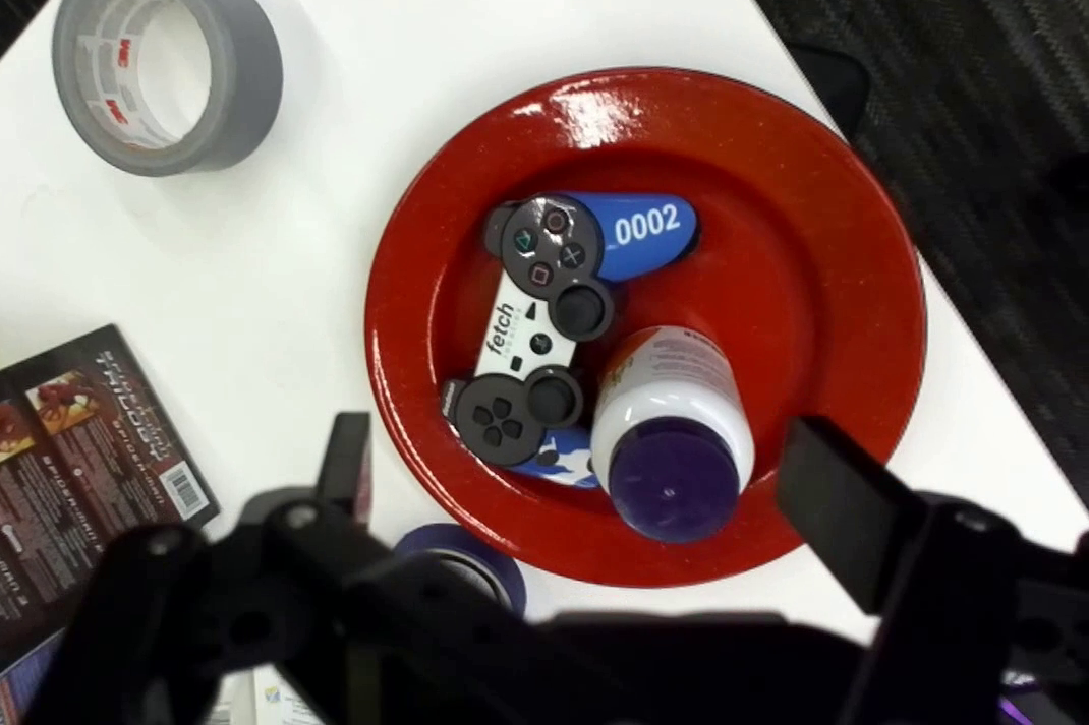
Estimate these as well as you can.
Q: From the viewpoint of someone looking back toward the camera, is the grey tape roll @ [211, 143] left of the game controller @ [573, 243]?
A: no
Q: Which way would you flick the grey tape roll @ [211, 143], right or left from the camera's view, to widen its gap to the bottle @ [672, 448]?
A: left
